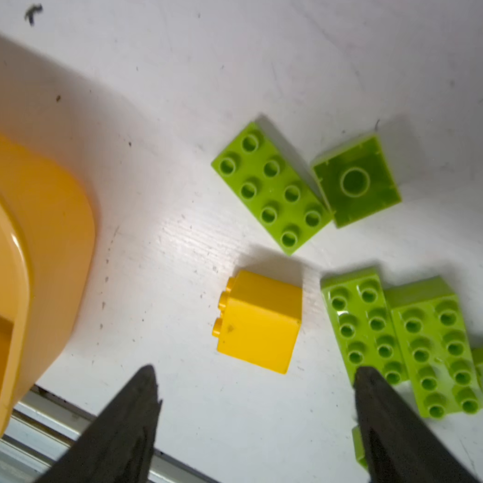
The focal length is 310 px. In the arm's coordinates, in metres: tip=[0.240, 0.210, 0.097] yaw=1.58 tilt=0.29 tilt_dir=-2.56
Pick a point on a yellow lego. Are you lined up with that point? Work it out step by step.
Yellow lego: pixel (261, 304)
Spot straight below the gripper: (274, 261)
Error right in the picture ≈ -0.004 m
Error up in the picture ≈ -0.010 m
Picture right, in the arm's axes = (cos(yaw), sin(yaw)) = (cos(1.58), sin(1.58)) = (-0.009, 1.000)
Picture up, in the arm's axes = (-sin(yaw), cos(yaw)) = (-1.000, -0.009)
Move = error right × picture right + error up × picture up = -0.004 × (-0.009, 1.000) + (-0.010) × (-1.000, -0.009) = (0.010, -0.004) m
Goal = tip + move = (0.240, 0.210) + (0.010, -0.004) = (0.250, 0.206) m
Length of the move = √(0.010² + (-0.004)²) = 0.011 m
Lined up (within 0.02 m)? 0.011 < 0.02, so yes
